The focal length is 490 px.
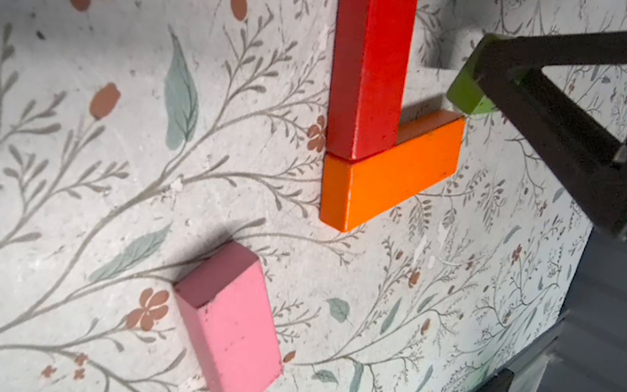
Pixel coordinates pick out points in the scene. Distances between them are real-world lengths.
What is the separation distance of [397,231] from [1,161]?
0.651ft

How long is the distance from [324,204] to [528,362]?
534 millimetres

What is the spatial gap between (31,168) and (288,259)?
0.111m

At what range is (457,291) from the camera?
0.362 m

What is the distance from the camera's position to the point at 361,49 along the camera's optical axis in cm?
17.2

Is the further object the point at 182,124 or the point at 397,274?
the point at 397,274

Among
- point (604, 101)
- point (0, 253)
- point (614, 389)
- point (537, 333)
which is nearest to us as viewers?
point (0, 253)

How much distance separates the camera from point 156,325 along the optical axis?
0.517ft

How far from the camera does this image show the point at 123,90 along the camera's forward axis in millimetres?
122

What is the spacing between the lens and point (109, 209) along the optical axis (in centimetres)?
13.0

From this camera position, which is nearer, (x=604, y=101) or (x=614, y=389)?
(x=604, y=101)

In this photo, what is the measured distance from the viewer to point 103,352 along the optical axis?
0.473ft

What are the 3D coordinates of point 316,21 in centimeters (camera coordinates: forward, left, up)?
(16.9, 0.0, 5.5)

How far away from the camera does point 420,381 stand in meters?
0.367

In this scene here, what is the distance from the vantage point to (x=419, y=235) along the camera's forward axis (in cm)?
28.5

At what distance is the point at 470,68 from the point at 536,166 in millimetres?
218

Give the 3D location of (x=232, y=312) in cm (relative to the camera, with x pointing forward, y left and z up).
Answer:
(16.0, 2.8, -3.6)

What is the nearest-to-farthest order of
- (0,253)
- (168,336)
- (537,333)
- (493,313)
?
(0,253)
(168,336)
(493,313)
(537,333)

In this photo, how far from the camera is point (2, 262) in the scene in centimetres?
11.2

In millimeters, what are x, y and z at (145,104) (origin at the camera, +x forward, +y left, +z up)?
(129, 46, 23)

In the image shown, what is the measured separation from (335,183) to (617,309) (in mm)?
640

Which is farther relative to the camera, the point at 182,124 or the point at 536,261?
the point at 536,261

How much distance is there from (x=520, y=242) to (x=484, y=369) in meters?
0.132
